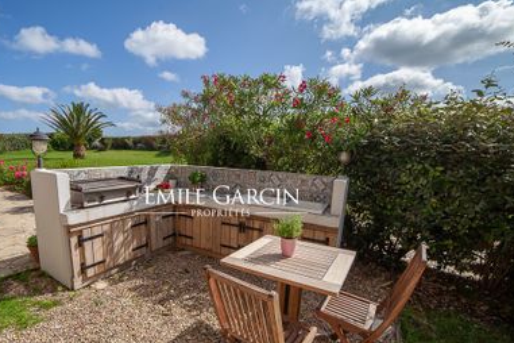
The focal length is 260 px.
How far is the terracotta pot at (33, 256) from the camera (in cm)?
404.3
